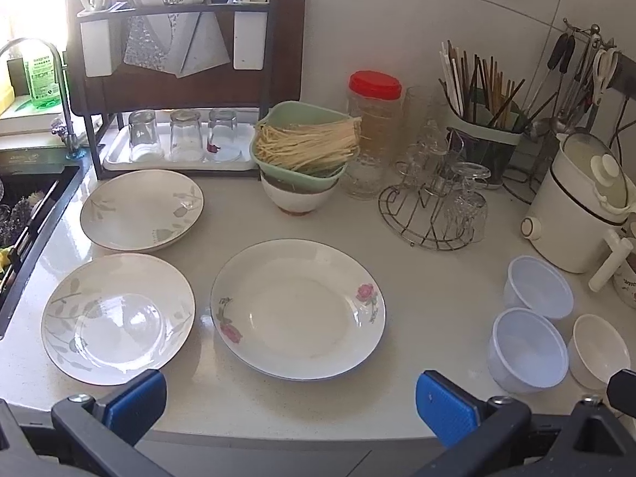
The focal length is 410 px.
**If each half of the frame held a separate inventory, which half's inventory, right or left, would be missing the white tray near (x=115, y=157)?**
right

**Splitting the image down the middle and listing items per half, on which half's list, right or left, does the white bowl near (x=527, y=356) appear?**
right

